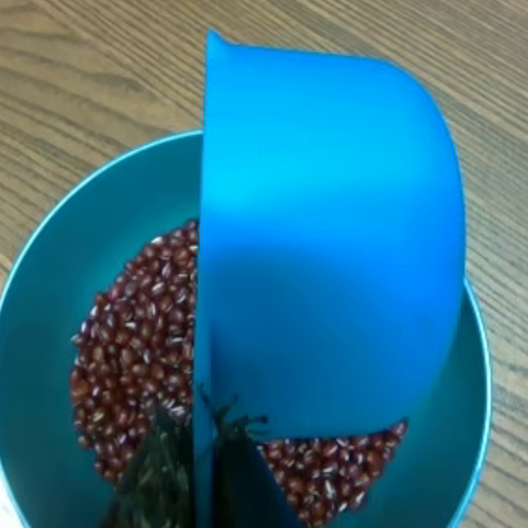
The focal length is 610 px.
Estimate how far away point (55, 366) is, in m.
0.243
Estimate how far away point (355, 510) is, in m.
0.230
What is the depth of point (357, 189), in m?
0.100
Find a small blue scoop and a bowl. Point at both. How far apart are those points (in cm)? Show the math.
Small blue scoop: pixel (333, 183), depth ≈ 10.0 cm
Bowl: pixel (133, 198), depth ≈ 24.2 cm
Gap in the image plane ≈ 5.2 cm
Depth gap = 24.2 - 10.0 = 14.2 cm
Distance = √(gap in the image plane² + depth gap²) = √(5.2² + 14.2²) = 15.1 cm
